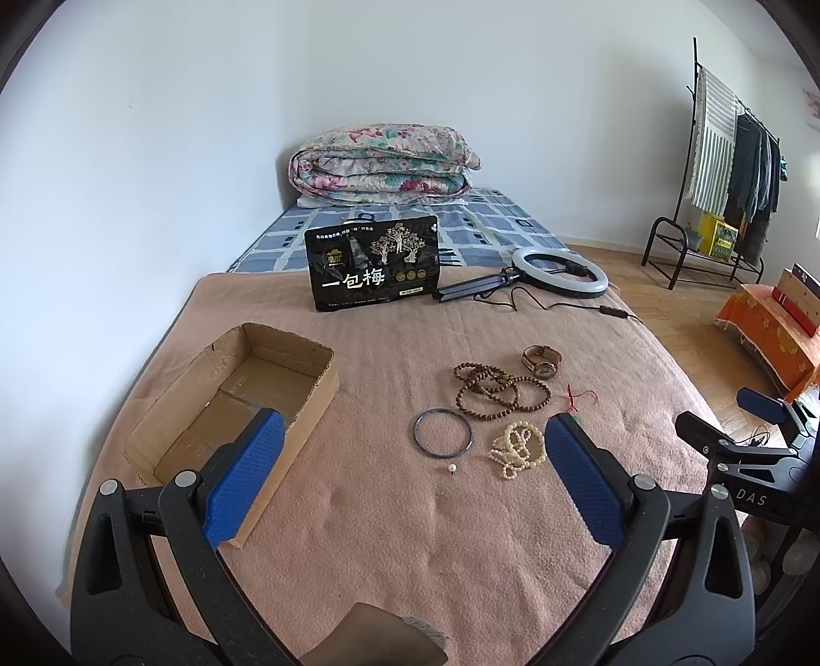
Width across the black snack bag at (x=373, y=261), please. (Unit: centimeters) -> Side to side, the width of the black snack bag at (x=373, y=261) is about 15 centimeters.
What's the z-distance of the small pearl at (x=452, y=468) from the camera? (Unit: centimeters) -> The z-distance from the camera to the small pearl at (x=452, y=468) is 31 centimeters.
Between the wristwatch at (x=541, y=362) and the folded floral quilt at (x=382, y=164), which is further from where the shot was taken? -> Of the folded floral quilt at (x=382, y=164) and the wristwatch at (x=541, y=362), the more remote from the camera is the folded floral quilt.
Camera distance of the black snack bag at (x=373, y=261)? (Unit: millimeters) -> The black snack bag at (x=373, y=261) has a depth from the camera of 541 millimeters.
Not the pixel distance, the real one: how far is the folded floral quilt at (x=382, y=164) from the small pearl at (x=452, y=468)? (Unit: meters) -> The segment joining the folded floral quilt at (x=382, y=164) and the small pearl at (x=452, y=468) has a length of 1.10 meters.
